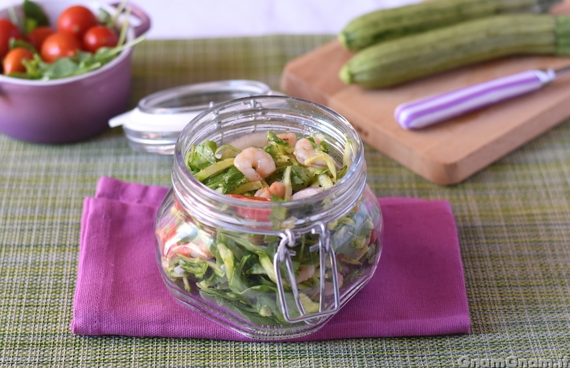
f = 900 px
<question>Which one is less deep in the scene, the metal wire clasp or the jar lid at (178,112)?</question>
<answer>The metal wire clasp.</answer>
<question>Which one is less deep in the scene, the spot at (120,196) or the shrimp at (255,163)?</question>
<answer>The shrimp at (255,163).</answer>
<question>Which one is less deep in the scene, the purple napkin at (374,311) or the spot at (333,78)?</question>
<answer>The purple napkin at (374,311).</answer>
